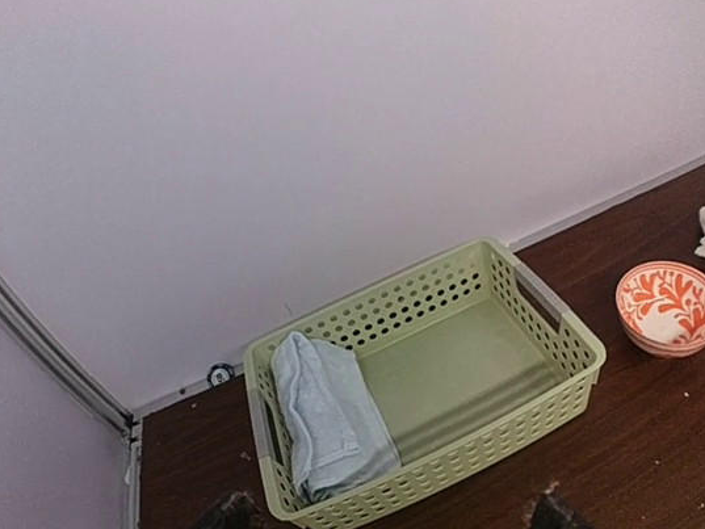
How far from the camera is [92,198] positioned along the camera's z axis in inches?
16.59

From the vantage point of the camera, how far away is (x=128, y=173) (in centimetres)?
42.1

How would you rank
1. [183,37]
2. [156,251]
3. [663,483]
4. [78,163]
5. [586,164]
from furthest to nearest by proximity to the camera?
[586,164] → [156,251] → [78,163] → [183,37] → [663,483]

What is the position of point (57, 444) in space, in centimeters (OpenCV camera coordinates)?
(-36.6, 21.1, 42.9)

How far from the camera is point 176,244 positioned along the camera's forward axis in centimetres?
47.6

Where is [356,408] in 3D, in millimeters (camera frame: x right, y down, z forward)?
(3, 141, 416)

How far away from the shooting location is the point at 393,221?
529 millimetres

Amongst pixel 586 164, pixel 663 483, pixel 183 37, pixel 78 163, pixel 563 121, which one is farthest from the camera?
pixel 586 164

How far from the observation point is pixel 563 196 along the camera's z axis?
571mm

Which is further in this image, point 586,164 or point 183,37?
point 586,164

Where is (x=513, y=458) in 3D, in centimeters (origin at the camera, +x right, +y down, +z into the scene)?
(14.2, 17.2, 34.7)

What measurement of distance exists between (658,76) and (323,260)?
1.805 feet

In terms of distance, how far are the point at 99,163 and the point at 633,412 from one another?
58.0cm

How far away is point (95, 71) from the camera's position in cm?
35.8

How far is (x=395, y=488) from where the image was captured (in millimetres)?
313

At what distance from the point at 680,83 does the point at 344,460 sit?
69.9 centimetres

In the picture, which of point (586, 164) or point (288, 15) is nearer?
point (288, 15)

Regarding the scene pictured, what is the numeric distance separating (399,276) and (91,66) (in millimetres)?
387

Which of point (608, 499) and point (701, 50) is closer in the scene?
point (608, 499)

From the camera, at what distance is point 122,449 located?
546mm

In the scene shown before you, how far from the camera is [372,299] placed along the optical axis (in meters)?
0.472

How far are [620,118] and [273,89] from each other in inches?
18.42

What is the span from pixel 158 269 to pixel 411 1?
0.403 meters
